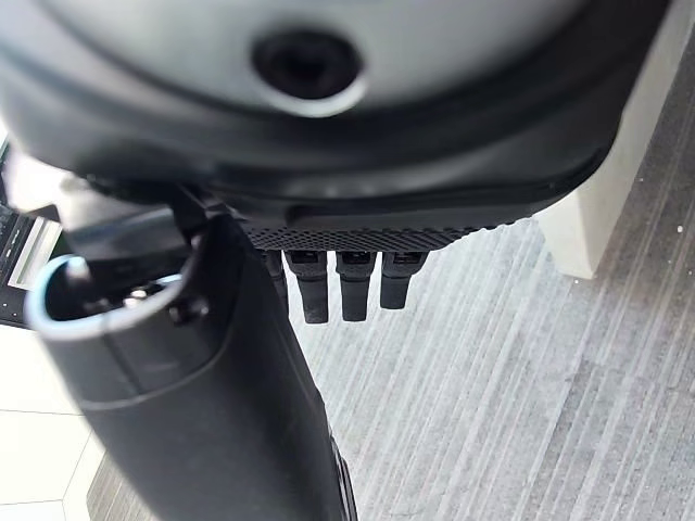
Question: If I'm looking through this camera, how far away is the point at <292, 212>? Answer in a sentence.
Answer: The point at <292, 212> appears at a camera distance of 7.1 cm.

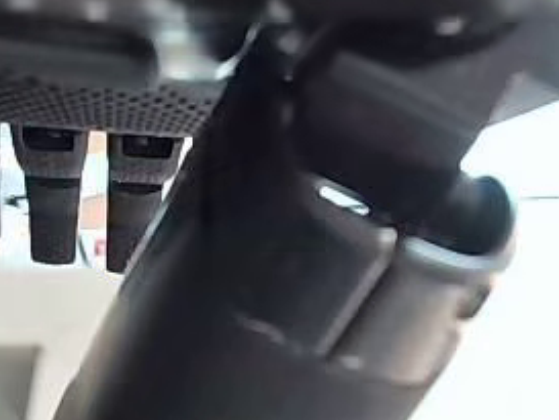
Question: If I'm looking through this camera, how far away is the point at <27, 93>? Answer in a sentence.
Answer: The point at <27, 93> appears at a camera distance of 7.9 cm.

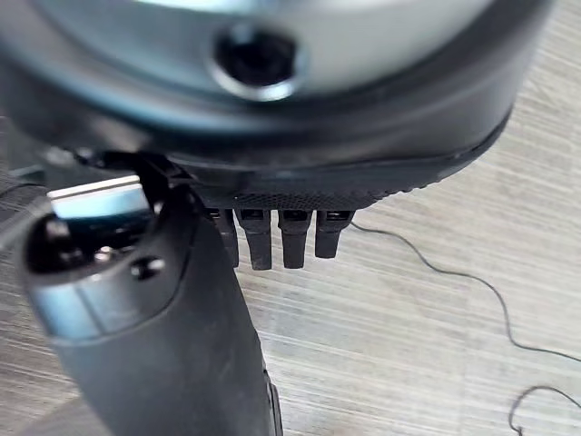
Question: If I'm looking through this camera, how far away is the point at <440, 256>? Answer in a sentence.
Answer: The point at <440, 256> appears at a camera distance of 68.4 cm.

